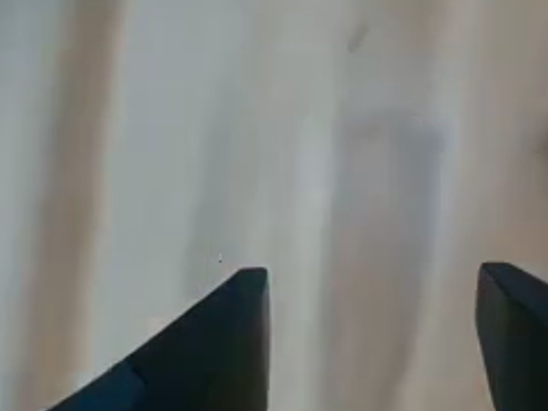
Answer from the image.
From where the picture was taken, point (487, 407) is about 23.4 cm away.
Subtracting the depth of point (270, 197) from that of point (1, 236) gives 5.1 cm.
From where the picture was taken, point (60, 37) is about 29.8 cm away.
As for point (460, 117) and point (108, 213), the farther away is point (108, 213).
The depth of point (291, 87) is 25.8 cm.
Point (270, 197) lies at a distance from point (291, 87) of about 3.9 cm.
